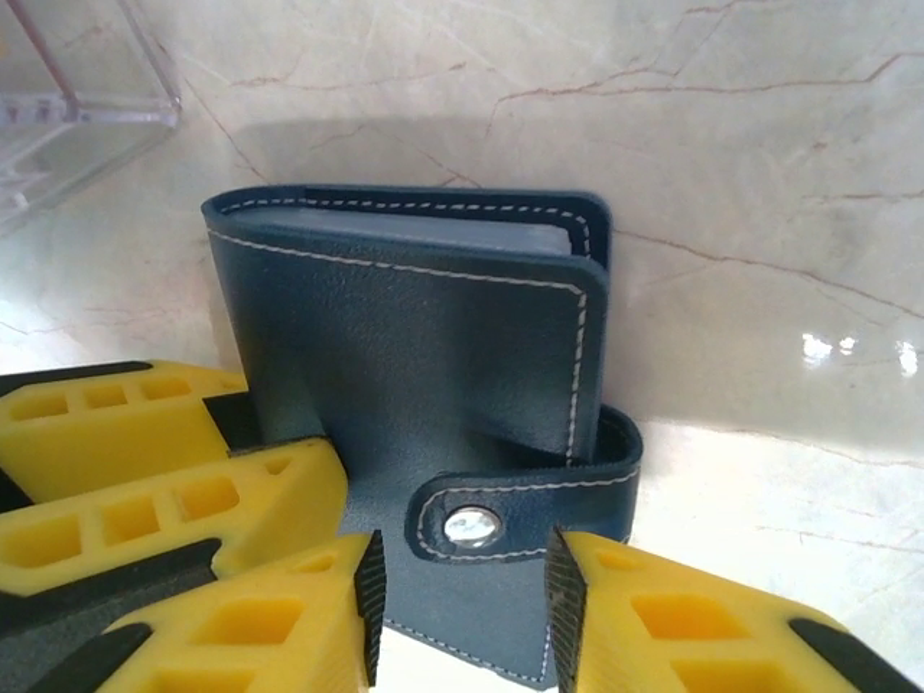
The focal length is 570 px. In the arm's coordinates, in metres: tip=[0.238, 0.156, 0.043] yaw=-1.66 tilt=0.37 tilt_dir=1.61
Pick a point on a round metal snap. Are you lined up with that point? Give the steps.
Round metal snap: pixel (472, 527)
Spot straight below the gripper: (475, 537)
Error right in the picture: about 0.000 m
Error up in the picture: about 0.001 m
Picture right, in the arm's axes = (cos(yaw), sin(yaw)) = (cos(-1.66), sin(-1.66)) = (-0.089, -0.996)
Picture up, in the arm's axes = (-sin(yaw), cos(yaw)) = (0.996, -0.089)
Move = error right * picture right + error up * picture up = 0.000 * (-0.089, -0.996) + 0.001 * (0.996, -0.089) = (0.001, 0.000) m
Goal = tip + move = (0.238, 0.156) + (0.001, 0.000) = (0.239, 0.156) m
Distance to move = sqrt(0.001^2 + 0.000^2) = 0.001 m
Lined up (within 0.02 m)? 0.001 < 0.02, so yes
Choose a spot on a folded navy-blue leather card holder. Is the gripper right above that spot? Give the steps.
Folded navy-blue leather card holder: pixel (419, 377)
Spot straight below the gripper: (475, 537)
Error right in the picture: about -0.013 m
Error up in the picture: about 0.024 m
Picture right, in the arm's axes = (cos(yaw), sin(yaw)) = (cos(-1.66), sin(-1.66)) = (-0.089, -0.996)
Picture up, in the arm's axes = (-sin(yaw), cos(yaw)) = (0.996, -0.089)
Move = error right * picture right + error up * picture up = -0.013 * (-0.089, -0.996) + 0.024 * (0.996, -0.089) = (0.025, 0.011) m
Goal = tip + move = (0.238, 0.156) + (0.025, 0.011) = (0.263, 0.167) m
Distance to move = sqrt(0.025^2 + 0.011^2) = 0.027 m
Lined up (within 0.02 m)? 0.027 >= 0.02, so no
